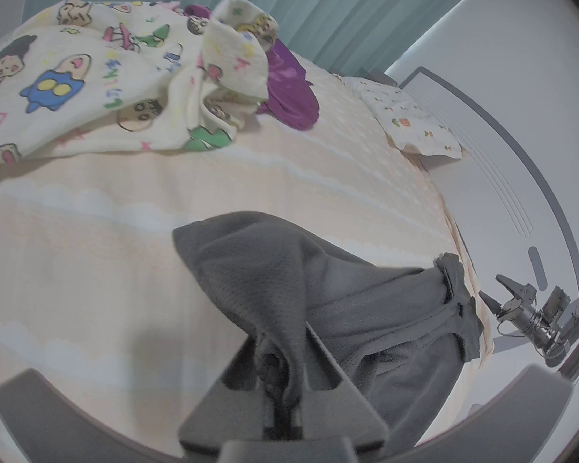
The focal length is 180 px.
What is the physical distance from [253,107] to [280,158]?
0.187 ft

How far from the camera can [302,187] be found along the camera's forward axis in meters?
0.164

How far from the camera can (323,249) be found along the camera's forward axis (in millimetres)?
137

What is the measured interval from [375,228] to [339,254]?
0.298 ft

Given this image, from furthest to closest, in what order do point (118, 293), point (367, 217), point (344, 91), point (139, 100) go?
point (344, 91) → point (367, 217) → point (139, 100) → point (118, 293)

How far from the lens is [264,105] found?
0.591 ft

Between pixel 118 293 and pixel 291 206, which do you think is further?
pixel 291 206

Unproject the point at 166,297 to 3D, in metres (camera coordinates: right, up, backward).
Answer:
(-0.059, -0.032, -0.074)

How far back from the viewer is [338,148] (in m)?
0.259

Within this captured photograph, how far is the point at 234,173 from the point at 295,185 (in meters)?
0.056

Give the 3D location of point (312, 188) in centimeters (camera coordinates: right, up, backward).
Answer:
(2.2, 4.2, -17.2)

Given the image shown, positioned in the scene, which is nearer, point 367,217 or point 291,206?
point 291,206

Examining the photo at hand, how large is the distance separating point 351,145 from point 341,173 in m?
0.122

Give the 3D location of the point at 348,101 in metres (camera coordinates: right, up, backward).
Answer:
(0.221, 0.473, -0.556)

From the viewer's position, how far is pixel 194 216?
98 mm

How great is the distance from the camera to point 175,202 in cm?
9.4

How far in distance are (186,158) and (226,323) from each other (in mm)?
110

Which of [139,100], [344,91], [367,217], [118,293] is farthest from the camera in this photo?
[344,91]

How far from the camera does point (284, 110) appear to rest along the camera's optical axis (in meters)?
0.193

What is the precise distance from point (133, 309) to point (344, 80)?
120.5 cm

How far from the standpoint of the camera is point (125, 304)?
61 mm

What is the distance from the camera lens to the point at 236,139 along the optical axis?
0.145 metres

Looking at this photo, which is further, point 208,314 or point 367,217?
point 367,217
